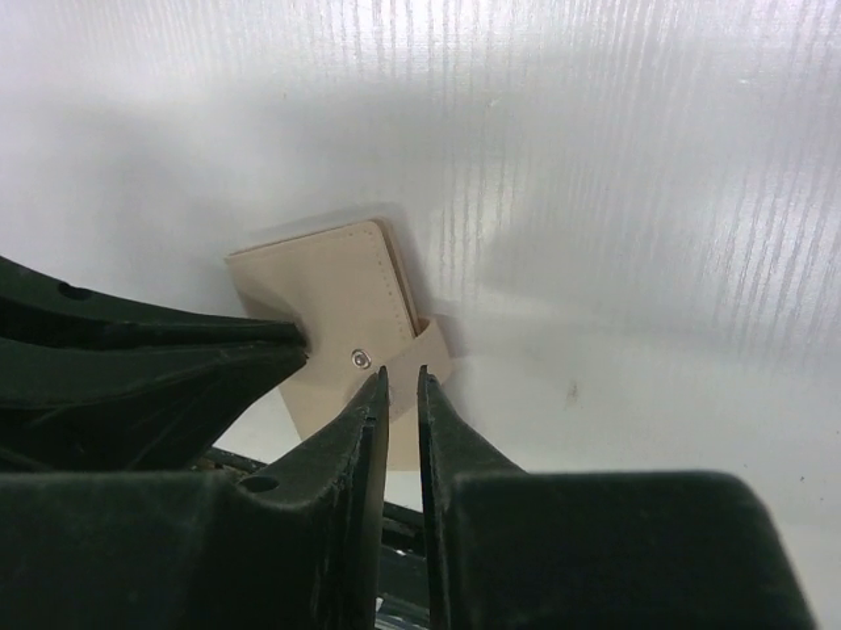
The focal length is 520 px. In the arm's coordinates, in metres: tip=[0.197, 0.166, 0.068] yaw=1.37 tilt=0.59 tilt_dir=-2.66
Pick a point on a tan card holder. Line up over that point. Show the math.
Tan card holder: at (334, 281)
Going straight down, the gripper lands at: (463, 314)
Offset right in the picture ≈ -0.048 m
Offset up in the picture ≈ 0.011 m
Picture right, in the arm's axes = (cos(yaw), sin(yaw)) = (cos(1.37), sin(1.37)) = (0.199, 0.980)
Picture up, in the arm's axes = (-sin(yaw), cos(yaw)) = (-0.980, 0.199)
Move = offset right × picture right + offset up × picture up = -0.048 × (0.199, 0.980) + 0.011 × (-0.980, 0.199) = (-0.020, -0.045) m
New position = tip + move = (0.197, 0.166) + (-0.020, -0.045) = (0.177, 0.121) m
Distance to move = √((-0.020)² + (-0.045)²) = 0.049 m
Lined up to begin with (within 0.02 m)? 0.049 ≥ 0.02, so no
